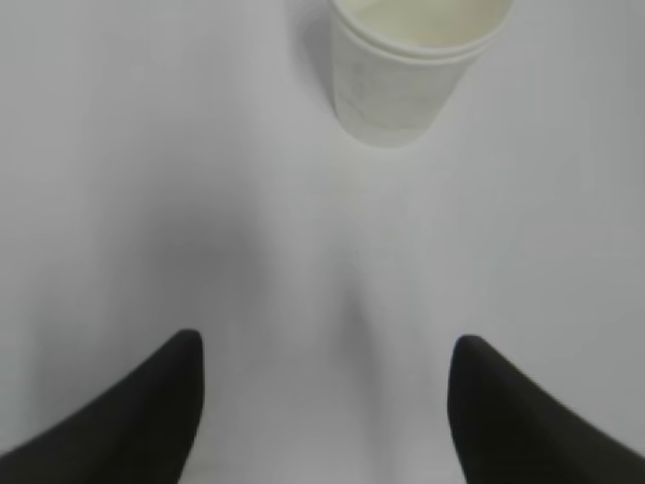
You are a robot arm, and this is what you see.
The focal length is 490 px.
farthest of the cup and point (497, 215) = point (497, 215)
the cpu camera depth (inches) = No cpu in this image.
